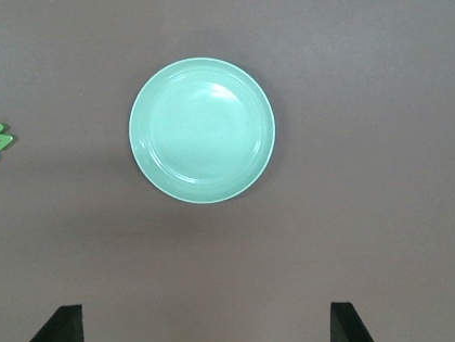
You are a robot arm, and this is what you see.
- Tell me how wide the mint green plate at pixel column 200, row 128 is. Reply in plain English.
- Just about 0.199 m.
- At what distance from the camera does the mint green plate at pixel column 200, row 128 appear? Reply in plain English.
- Close to 0.591 m.
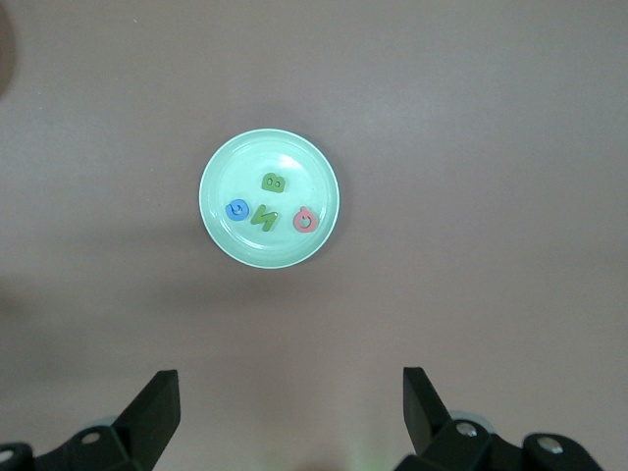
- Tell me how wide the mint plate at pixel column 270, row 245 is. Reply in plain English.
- Just about 0.198 m.
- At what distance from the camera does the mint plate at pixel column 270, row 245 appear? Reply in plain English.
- Close to 0.569 m.
